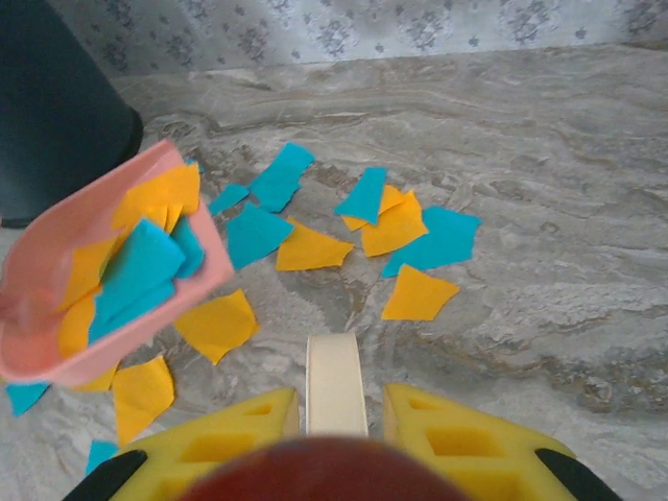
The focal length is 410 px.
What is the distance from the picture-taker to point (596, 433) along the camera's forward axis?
264 mm

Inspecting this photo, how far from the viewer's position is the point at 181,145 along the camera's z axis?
0.521m

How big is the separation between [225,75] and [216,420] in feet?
1.981

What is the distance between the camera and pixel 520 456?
61mm

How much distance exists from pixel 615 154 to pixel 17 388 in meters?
0.596

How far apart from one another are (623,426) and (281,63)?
55.6cm

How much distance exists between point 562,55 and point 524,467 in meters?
0.539

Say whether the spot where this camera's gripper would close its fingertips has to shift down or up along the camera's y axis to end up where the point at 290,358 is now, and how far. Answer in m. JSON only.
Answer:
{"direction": "down", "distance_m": 0.053}

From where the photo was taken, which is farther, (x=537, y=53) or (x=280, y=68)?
(x=280, y=68)

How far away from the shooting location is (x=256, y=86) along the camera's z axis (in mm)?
558

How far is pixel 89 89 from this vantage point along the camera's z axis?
470 mm

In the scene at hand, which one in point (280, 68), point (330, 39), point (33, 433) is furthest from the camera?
point (280, 68)

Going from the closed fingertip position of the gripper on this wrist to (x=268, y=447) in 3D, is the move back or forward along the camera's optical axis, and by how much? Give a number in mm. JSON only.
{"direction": "back", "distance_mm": 29}

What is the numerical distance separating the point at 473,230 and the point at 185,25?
476mm

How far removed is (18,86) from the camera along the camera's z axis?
0.398m

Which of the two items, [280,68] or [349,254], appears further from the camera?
[280,68]

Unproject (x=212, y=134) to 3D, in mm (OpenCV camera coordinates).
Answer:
(-157, -149, 520)

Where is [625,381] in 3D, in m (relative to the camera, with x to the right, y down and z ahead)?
(0.199, 0.090, 0.277)

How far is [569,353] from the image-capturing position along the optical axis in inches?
11.57

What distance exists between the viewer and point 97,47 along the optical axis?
61.0 centimetres

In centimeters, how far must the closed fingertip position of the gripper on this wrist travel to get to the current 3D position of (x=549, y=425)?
24.4

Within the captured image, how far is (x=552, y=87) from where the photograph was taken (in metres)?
0.443

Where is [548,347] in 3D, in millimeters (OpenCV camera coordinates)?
(157, 71, 299)

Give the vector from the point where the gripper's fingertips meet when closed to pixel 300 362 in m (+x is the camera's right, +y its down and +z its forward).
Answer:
(-0.030, 0.055, 0.238)

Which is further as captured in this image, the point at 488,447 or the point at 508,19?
the point at 508,19

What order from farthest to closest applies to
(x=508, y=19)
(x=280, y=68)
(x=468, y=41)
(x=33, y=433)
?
(x=280, y=68) > (x=468, y=41) > (x=508, y=19) > (x=33, y=433)

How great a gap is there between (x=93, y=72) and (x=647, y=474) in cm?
64.0
